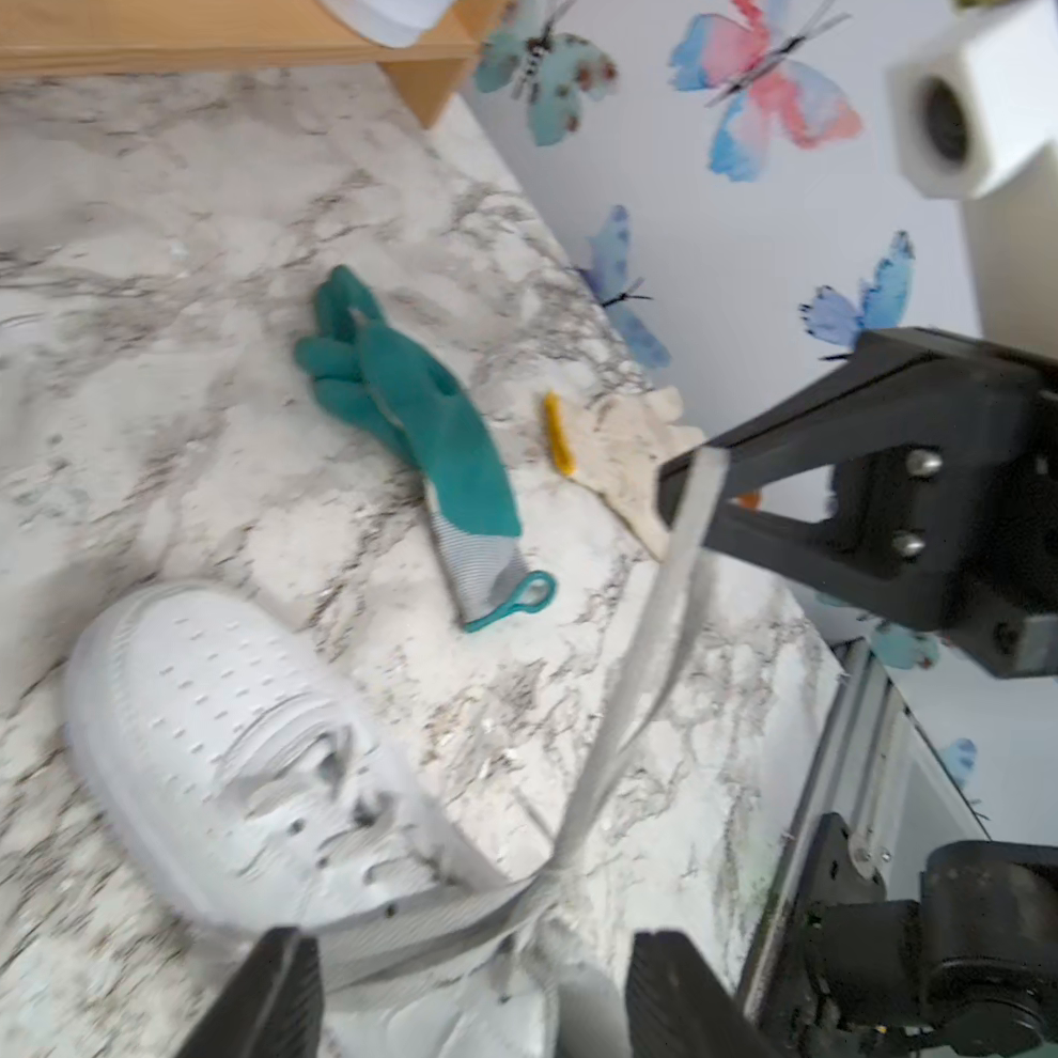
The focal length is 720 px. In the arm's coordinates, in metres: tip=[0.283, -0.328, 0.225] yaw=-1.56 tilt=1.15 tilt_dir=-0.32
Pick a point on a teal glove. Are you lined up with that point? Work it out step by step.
Teal glove: at (416, 420)
Where the gripper would land if lowered vertically: (99, 1017)
Offset right in the image ≈ 0.081 m
Offset up in the image ≈ 0.255 m
Image right, in the arm's axes = (cos(yaw), sin(yaw)) = (cos(-1.56), sin(-1.56)) = (0.011, -1.000)
Image up, in the arm's axes = (-sin(yaw), cos(yaw)) = (1.000, 0.011)
Move = offset right * image right + offset up * image up = 0.081 * (0.011, -1.000) + 0.255 * (1.000, 0.011) = (0.256, -0.078) m
Goal = tip + move = (0.283, -0.328) + (0.256, -0.078) = (0.539, -0.406) m
Distance to move = sqrt(0.256^2 + (-0.078)^2) = 0.268 m
Lined up (within 0.02 m)? 0.268 >= 0.02, so no
